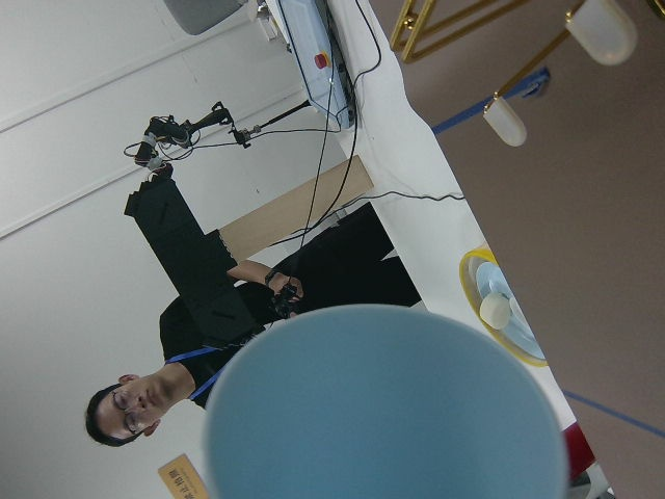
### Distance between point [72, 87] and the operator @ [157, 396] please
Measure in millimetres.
1529

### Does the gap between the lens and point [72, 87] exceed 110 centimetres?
Yes.

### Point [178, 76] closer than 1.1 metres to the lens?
No.

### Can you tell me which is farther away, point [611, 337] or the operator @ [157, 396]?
operator @ [157, 396]

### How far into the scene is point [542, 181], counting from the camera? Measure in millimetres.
474

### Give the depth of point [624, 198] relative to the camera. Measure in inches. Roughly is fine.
15

